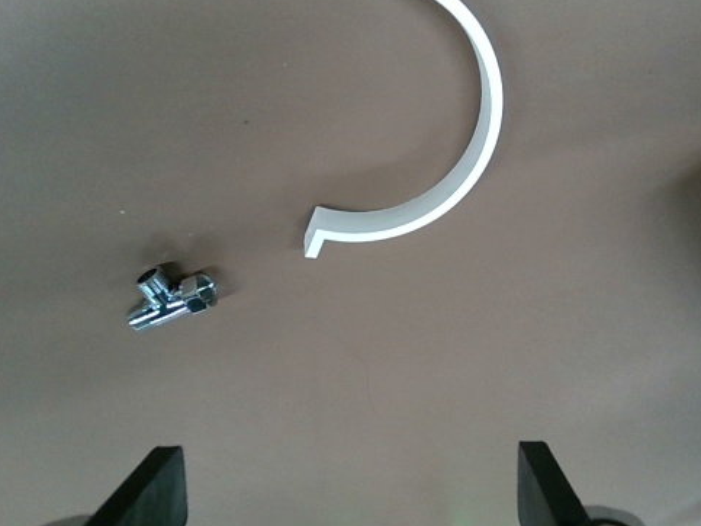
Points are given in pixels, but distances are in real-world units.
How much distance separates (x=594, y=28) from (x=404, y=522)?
46.9cm

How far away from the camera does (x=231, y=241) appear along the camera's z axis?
1.224 feet

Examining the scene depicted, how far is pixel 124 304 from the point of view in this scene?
15.65 inches

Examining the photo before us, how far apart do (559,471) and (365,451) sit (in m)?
0.38

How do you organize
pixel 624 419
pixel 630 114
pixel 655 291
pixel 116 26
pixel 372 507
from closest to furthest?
pixel 116 26 → pixel 630 114 → pixel 655 291 → pixel 624 419 → pixel 372 507

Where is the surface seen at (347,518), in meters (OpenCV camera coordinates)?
(-0.002, 0.243, 0.545)

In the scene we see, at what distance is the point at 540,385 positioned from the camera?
458mm

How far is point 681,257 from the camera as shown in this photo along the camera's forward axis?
1.286 ft

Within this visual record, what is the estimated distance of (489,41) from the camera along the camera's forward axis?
0.31 metres

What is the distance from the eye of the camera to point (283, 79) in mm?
315

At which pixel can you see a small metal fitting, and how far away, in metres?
[171, 297], 0.377 metres

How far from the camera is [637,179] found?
0.36 meters

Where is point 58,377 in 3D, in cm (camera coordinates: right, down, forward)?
(-21.4, 8.4, 43.1)

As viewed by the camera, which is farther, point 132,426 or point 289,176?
point 132,426

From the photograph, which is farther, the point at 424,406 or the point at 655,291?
the point at 424,406

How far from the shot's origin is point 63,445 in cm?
47.1

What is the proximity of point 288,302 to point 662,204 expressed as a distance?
26.7cm

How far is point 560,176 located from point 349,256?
0.488ft
